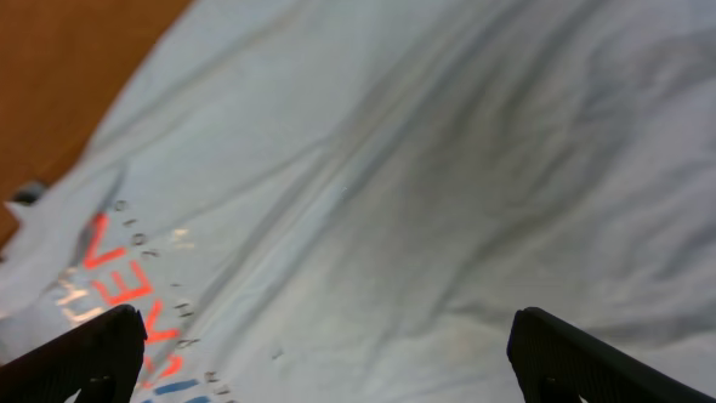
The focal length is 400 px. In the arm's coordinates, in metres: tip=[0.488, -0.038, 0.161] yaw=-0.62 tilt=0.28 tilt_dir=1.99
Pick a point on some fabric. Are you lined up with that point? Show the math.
Fabric: at (396, 160)
Going straight down, the gripper lands at: (392, 162)
Gap right in the picture ≈ 0.002 m
Gap up in the picture ≈ 0.002 m
Picture right, in the arm's axes = (cos(yaw), sin(yaw)) = (cos(-0.62), sin(-0.62)) = (0.814, -0.581)
Picture up, in the arm's axes = (-sin(yaw), cos(yaw)) = (0.581, 0.814)
Move = gap right · picture right + gap up · picture up = 0.002 · (0.814, -0.581) + 0.002 · (0.581, 0.814) = (0.003, 0.000) m
New position = tip + move = (0.488, -0.038) + (0.003, 0.000) = (0.491, -0.038) m
Length of the move = √(0.003² + 0.000²) = 0.003 m
Lined up (within 0.02 m)? 0.003 < 0.02, so yes
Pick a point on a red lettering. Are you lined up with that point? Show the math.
Red lettering: at (140, 291)
Going straight down, the gripper lands at: (392, 162)
Gap right in the picture ≈ -0.215 m
Gap up in the picture ≈ -0.130 m
Picture right, in the arm's axes = (cos(yaw), sin(yaw)) = (cos(-0.62), sin(-0.62)) = (0.814, -0.581)
Picture up, in the arm's axes = (-sin(yaw), cos(yaw)) = (0.581, 0.814)
Move = gap right · picture right + gap up · picture up = -0.215 · (0.814, -0.581) + (-0.130) · (0.581, 0.814) = (-0.251, 0.019) m
New position = tip + move = (0.488, -0.038) + (-0.251, 0.019) = (0.237, -0.019) m
Length of the move = √((-0.251)² + 0.019²) = 0.252 m
Lined up (within 0.02 m)? 0.252 ≥ 0.02, so no
